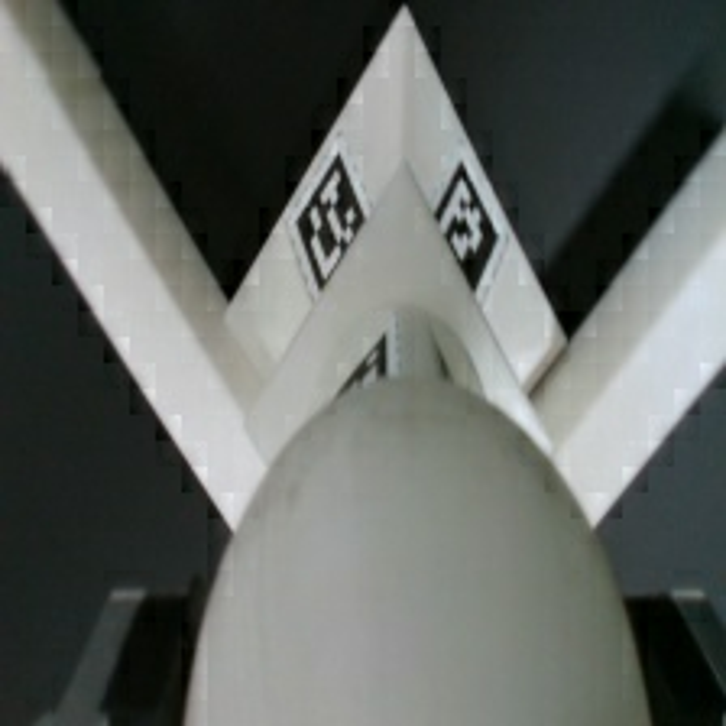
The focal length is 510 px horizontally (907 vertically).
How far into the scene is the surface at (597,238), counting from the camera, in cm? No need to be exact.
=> 18
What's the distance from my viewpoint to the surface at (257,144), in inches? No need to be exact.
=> 7
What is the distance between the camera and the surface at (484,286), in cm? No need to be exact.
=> 17
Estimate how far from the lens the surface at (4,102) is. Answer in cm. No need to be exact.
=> 15
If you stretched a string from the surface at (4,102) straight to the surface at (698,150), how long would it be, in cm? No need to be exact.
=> 22
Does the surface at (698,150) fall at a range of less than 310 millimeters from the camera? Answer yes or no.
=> Yes
